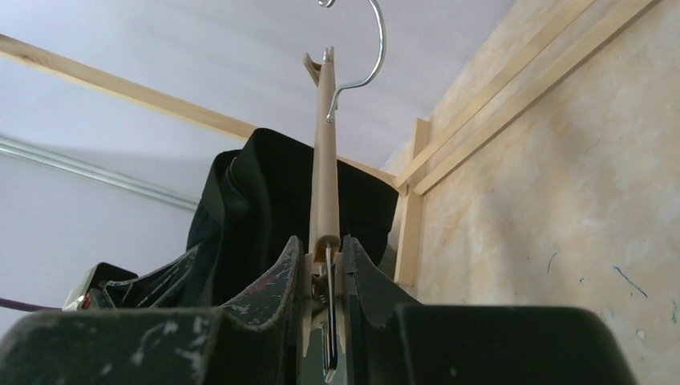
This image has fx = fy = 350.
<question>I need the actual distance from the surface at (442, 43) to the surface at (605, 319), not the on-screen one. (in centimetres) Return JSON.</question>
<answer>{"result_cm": 40.5}</answer>
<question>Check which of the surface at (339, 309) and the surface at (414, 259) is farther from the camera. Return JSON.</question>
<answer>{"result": "surface at (414, 259)"}</answer>
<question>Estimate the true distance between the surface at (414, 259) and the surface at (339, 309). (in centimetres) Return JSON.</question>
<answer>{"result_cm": 34.4}</answer>
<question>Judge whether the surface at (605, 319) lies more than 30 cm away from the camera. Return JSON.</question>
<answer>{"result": false}</answer>
